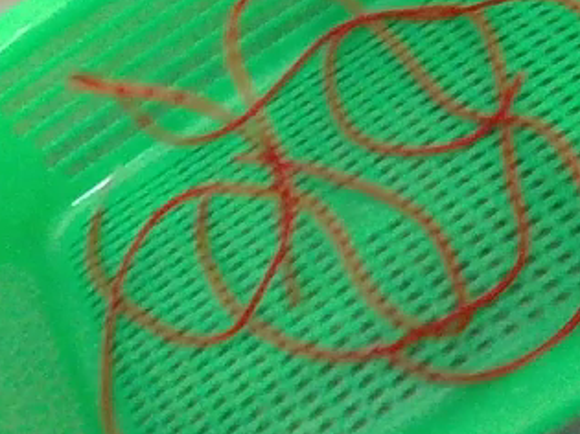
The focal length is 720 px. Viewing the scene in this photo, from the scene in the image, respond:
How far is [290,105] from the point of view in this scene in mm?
370

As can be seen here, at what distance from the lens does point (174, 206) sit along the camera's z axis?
362 mm

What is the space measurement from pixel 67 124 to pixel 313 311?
0.153m

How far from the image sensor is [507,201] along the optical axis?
31.2 cm

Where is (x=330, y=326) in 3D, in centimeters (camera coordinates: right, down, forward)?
(1.7, 4.7, 30.9)

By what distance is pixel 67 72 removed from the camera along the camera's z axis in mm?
335

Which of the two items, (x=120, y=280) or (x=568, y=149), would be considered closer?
(x=568, y=149)

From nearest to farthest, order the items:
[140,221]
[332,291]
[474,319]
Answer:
[474,319], [332,291], [140,221]

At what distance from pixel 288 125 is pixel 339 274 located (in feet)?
0.287

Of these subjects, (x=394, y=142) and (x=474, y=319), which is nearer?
(x=474, y=319)

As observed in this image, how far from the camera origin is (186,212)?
0.358 meters

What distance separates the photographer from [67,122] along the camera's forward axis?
351 millimetres

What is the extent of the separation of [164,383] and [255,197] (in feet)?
0.319

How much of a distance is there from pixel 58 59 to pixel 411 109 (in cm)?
16.7

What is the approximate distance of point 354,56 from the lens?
372 mm

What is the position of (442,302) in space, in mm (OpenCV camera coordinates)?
(63, 36, 300)

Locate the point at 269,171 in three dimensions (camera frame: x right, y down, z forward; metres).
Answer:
(-0.010, -0.022, 0.354)

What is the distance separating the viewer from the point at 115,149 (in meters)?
0.373

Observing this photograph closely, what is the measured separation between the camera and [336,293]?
1.035 ft

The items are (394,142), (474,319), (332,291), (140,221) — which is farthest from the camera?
(140,221)

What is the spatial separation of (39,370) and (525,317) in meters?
0.205

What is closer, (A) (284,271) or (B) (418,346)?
(B) (418,346)

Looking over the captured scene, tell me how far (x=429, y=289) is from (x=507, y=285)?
0.102ft
